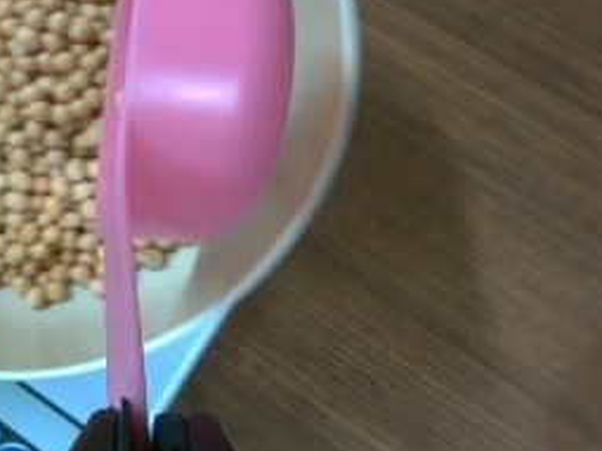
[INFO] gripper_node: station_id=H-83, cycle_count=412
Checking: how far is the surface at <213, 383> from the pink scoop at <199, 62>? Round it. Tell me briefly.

Just about 0.17m.

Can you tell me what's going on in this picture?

A gripper holds a pink scoop by its handle over a pale bowl of small round tan beads or grains, with a brown wood-grain surface beside it.

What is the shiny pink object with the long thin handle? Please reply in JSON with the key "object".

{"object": "scoop"}

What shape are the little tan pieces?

Small and round

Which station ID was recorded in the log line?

The recorded station ID is H-83.

